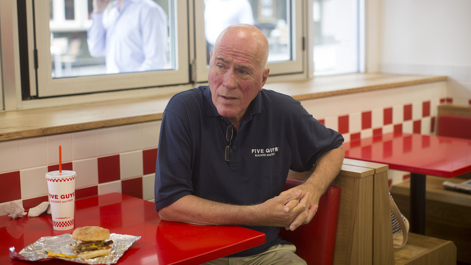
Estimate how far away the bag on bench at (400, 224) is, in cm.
224.0
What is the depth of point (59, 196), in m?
1.627
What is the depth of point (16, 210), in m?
1.777
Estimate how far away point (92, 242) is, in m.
1.377
